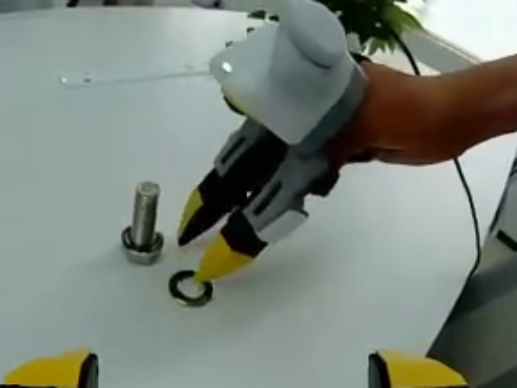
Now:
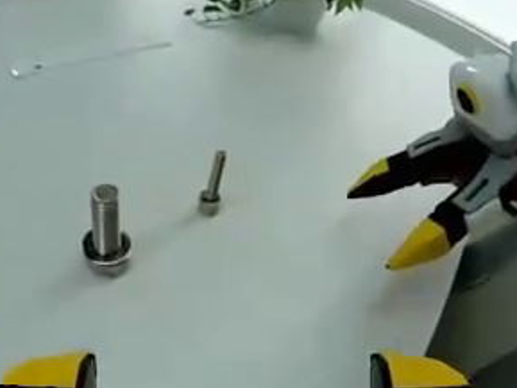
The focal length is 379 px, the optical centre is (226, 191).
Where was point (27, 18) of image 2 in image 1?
[72, 34]
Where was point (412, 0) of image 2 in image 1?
[442, 44]
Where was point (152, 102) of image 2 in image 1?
[191, 123]
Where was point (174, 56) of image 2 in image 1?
[213, 83]
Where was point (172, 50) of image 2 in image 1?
[212, 78]
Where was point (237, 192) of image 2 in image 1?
hidden
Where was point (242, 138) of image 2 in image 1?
hidden
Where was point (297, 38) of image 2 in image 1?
hidden
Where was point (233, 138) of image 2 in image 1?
hidden
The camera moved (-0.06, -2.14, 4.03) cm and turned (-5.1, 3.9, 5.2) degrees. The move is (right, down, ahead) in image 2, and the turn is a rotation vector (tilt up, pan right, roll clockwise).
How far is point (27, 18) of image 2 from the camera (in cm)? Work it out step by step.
Match in image 1: (72, 34)
Lens distortion: too large to triangulate
Depth: about 68.6 cm
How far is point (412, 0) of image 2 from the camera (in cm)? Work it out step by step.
Match in image 1: (442, 44)
Lens distortion: too large to triangulate
Depth: about 201.5 cm
